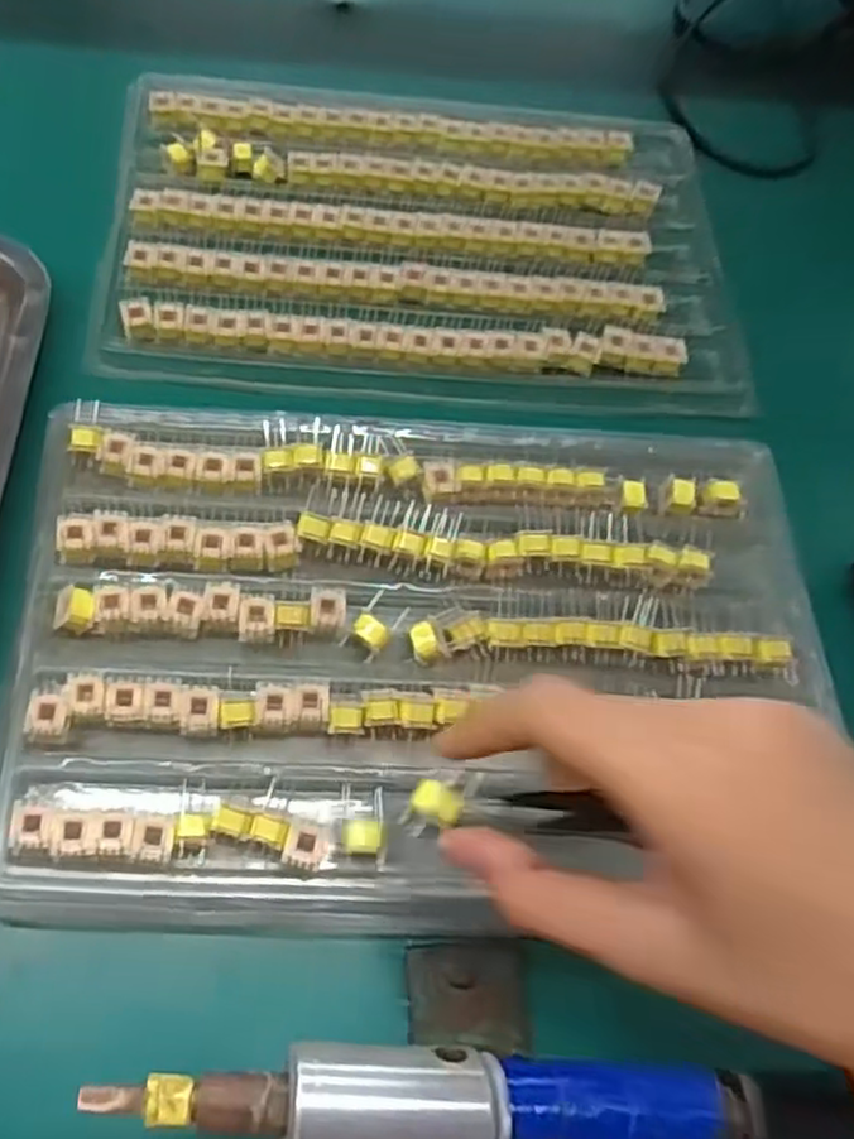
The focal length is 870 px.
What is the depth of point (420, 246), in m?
0.449
